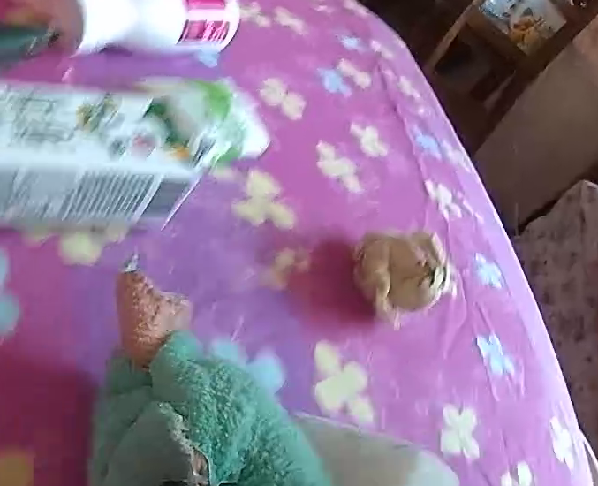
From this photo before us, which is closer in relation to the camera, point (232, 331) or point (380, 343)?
point (232, 331)

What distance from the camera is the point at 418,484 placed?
0.513 ft

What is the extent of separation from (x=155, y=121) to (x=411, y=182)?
263mm

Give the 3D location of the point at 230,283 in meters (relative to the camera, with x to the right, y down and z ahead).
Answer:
(-0.030, 0.018, 0.238)

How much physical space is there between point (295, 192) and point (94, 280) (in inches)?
5.82

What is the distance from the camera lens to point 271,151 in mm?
327

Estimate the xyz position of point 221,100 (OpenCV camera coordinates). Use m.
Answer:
(-0.038, -0.076, 0.280)

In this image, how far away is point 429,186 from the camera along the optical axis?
0.455m

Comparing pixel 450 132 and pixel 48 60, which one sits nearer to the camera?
pixel 48 60

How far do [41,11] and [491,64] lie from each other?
4.986 feet

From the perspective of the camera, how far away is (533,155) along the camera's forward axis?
66.74 inches

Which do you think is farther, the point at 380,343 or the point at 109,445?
the point at 380,343

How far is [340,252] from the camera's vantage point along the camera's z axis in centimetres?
30.6

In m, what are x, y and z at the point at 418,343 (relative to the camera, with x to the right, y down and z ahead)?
(0.069, 0.054, 0.303)

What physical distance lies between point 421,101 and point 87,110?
479 millimetres

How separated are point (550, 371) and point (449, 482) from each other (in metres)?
0.299

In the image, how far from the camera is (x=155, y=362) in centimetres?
14.0

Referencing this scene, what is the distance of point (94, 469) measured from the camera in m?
0.131

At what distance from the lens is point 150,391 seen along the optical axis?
0.138 metres

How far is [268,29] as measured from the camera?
1.506 feet

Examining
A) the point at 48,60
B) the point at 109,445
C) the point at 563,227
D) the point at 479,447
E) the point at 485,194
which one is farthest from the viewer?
the point at 563,227

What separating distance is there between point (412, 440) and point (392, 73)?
45.4cm

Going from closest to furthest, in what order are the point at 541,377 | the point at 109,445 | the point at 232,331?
the point at 109,445
the point at 232,331
the point at 541,377
